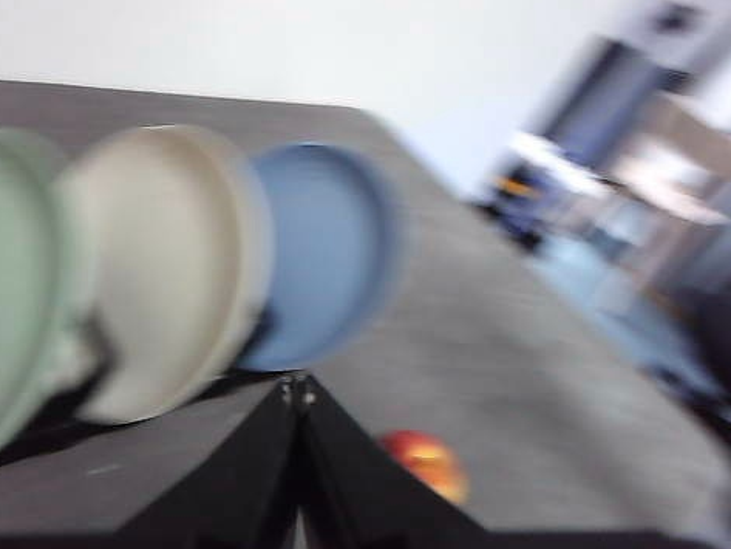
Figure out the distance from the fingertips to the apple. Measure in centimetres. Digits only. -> 43.9
